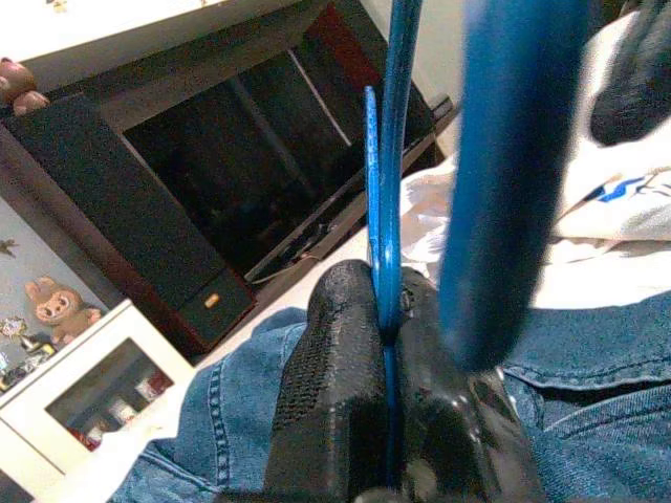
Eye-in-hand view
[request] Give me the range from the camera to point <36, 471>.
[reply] 1.002m
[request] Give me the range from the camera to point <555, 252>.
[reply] 0.288m
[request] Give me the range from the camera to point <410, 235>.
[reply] 0.326m
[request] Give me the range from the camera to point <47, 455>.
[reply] 1.019m
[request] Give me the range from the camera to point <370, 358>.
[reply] 0.065m
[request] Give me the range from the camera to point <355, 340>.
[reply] 0.067m
